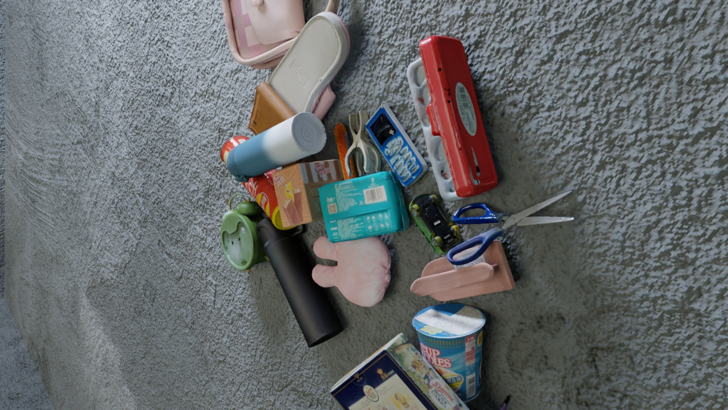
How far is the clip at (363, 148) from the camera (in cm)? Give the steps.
Opposite edges: (351, 113), (366, 175)
True size across the view ≈ 9.8 cm
Apparent size = √((366 − 351)² + (175 − 113)²) = 64 px
Focal length ≈ 520 px
Distance = focal length × true size ÷ apparent size = 520 × 9.8 ÷ 64 = 79.6 cm
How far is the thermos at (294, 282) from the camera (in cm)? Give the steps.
Opposite edges: (266, 217), (320, 343)
True size across the view ≈ 24.7 cm
Apparent size = √((320 − 266)² + (343 − 217)²) = 137 px
Distance = focal length × true size ÷ apparent size = 520 × 24.7 ÷ 137 = 93.8 cm
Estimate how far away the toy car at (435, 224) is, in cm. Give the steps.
Opposite edges: (417, 196), (452, 247)
True size across the view ≈ 8.8 cm
Apparent size = √((452 − 417)² + (247 − 196)²) = 62 px
Distance = focal length × true size ÷ apparent size = 520 × 8.8 ÷ 62 = 73.8 cm
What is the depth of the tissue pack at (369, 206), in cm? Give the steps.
Opposite edges: (322, 216), (404, 198)
True size across the view ≈ 12.6 cm
Apparent size = √((404 − 322)² + (216 − 198)²) = 84 px
Distance = focal length × true size ÷ apparent size = 520 × 12.6 ÷ 84 = 78.0 cm
